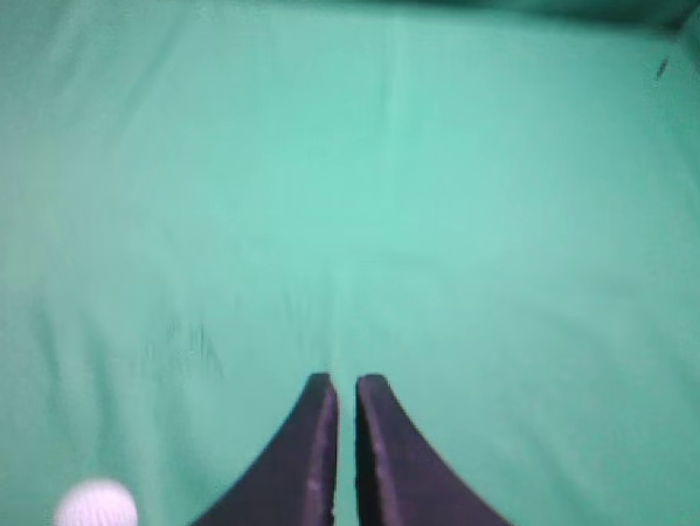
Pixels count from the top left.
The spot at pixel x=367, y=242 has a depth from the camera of 0.45 meters.
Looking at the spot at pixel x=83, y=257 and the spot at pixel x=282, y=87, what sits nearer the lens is the spot at pixel x=83, y=257.
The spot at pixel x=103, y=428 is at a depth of 0.36 meters.
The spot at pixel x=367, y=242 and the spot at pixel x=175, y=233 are 0.15 meters apart.
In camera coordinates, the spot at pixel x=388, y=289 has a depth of 0.42 meters.
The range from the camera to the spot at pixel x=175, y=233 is 0.45 meters.
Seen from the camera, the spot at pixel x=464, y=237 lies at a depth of 0.45 meters.
